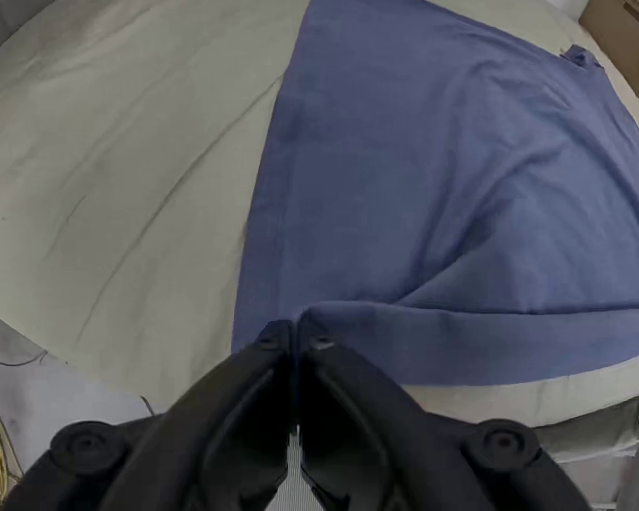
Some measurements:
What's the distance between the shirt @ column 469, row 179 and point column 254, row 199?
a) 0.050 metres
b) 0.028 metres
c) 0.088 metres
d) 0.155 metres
d
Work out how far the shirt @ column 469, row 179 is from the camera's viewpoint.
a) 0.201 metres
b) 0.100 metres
a
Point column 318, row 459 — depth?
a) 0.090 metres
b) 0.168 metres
a
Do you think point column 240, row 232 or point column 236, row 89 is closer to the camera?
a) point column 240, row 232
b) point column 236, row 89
a
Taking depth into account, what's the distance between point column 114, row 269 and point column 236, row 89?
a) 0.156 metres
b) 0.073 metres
a
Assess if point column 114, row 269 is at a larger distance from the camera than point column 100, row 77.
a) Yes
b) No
b
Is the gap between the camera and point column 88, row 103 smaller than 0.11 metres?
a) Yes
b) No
b
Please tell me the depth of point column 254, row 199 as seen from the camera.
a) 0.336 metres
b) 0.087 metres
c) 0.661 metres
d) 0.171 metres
d
